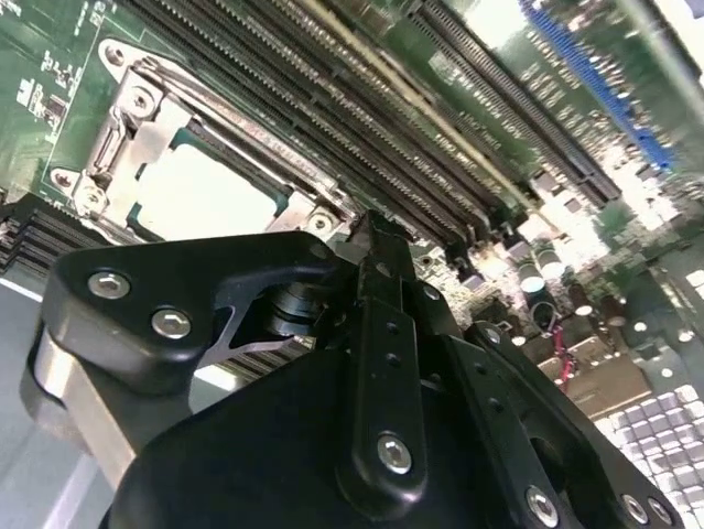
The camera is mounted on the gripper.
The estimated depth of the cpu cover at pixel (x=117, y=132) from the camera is 5.5in.
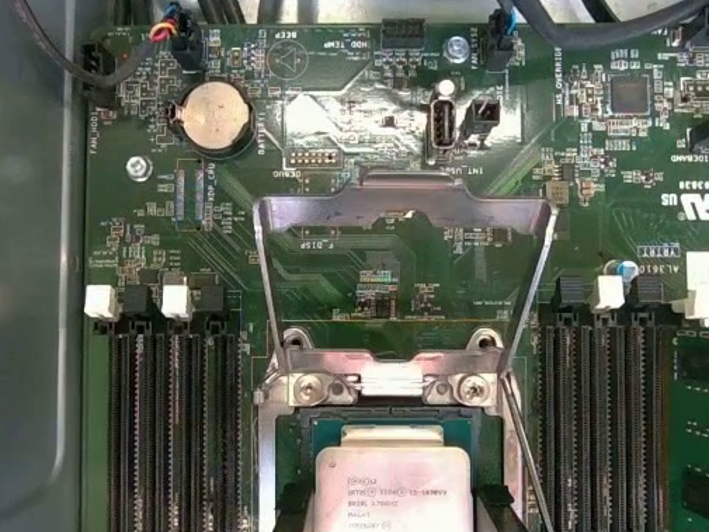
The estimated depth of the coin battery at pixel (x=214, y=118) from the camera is 6.4in.
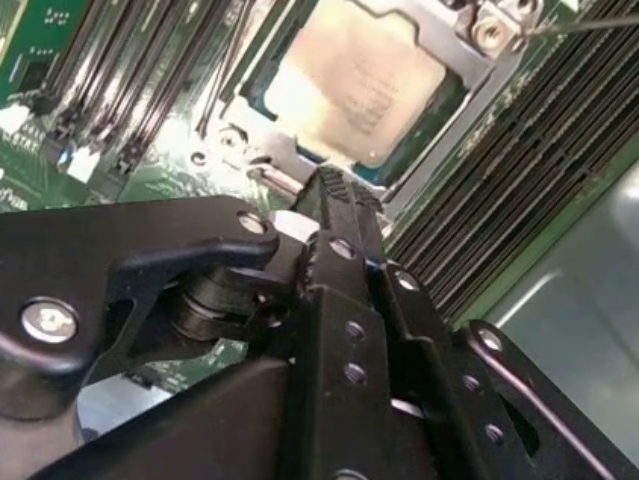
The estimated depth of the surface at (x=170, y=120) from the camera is 7.4in.
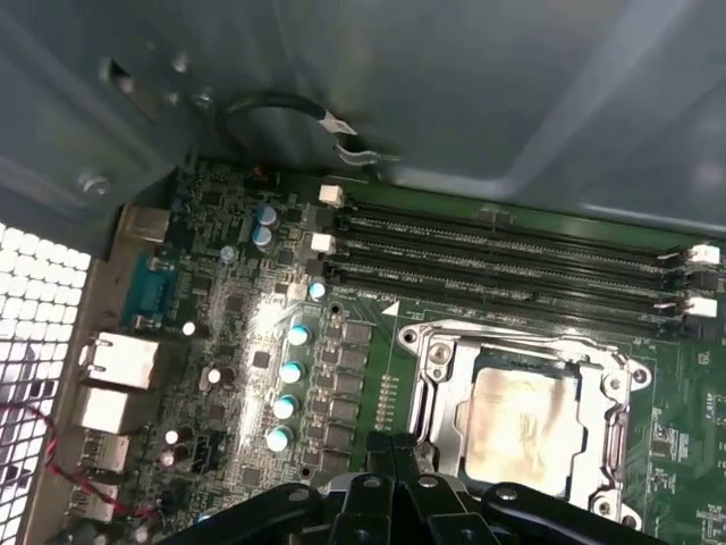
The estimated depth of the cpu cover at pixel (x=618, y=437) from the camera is 6.8in.
